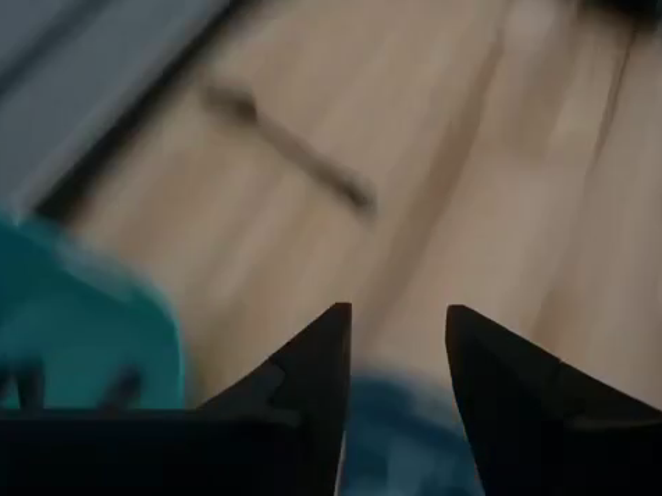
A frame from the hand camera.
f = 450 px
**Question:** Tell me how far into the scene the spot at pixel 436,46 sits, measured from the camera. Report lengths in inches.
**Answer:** 18.5

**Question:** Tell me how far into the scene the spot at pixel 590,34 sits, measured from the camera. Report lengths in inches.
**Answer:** 19.3

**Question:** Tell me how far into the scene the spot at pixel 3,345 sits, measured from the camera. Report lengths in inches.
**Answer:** 13.3

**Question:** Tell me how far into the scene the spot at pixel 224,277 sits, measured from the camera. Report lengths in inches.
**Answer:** 14.4

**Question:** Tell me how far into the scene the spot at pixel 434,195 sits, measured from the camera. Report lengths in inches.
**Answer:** 15.8

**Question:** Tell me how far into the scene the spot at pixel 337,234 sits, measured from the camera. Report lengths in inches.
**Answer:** 15.1

